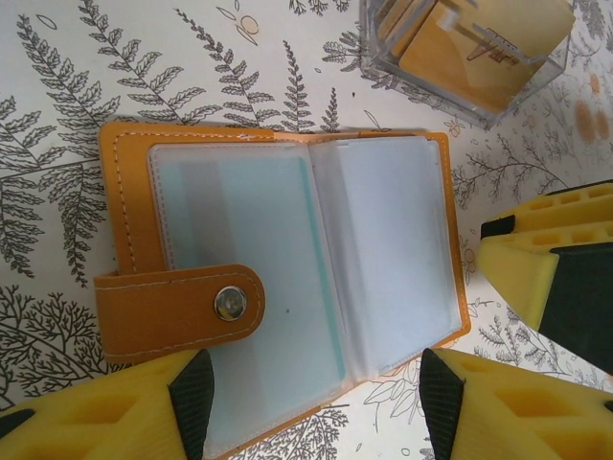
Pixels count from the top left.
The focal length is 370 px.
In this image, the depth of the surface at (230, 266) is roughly 10.6 cm.
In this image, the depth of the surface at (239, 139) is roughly 12.9 cm.
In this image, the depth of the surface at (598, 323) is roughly 13.5 cm.
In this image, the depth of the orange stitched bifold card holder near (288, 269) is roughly 13.1 cm.
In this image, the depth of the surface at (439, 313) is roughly 17.1 cm.
